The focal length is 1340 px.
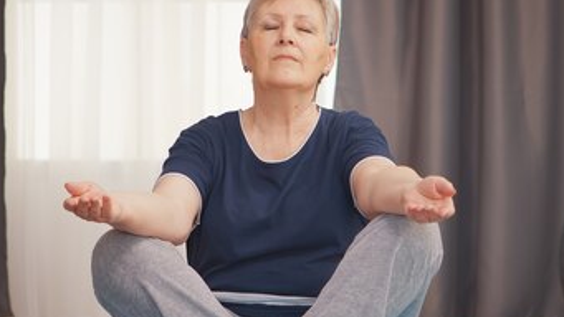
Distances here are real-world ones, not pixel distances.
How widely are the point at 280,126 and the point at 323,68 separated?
0.14 m

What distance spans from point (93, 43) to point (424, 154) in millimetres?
1116

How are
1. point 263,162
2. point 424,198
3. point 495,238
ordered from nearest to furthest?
point 424,198
point 263,162
point 495,238

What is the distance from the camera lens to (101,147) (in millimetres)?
4308

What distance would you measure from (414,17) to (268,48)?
1857 mm

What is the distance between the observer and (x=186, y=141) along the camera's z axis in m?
2.51

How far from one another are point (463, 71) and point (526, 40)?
220 millimetres

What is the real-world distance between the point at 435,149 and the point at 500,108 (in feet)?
0.79

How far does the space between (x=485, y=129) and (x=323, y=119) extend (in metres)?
1.73

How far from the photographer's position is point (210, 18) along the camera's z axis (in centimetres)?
433

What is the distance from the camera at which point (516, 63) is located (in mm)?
4229

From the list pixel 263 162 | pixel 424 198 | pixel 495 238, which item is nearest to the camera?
pixel 424 198

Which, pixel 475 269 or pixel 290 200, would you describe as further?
pixel 475 269

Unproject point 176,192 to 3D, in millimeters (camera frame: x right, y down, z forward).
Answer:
(-189, 61, 2390)

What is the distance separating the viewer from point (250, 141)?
2525 millimetres

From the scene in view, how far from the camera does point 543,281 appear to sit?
4188 mm

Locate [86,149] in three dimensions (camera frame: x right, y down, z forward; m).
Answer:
(-0.63, -0.03, 4.28)

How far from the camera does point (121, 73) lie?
14.1 feet

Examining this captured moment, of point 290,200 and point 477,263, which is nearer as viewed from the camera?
point 290,200

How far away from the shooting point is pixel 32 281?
14.0ft

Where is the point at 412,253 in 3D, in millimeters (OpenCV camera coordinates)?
(215, 157, 2202)

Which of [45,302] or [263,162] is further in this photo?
[45,302]

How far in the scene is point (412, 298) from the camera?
2278 millimetres
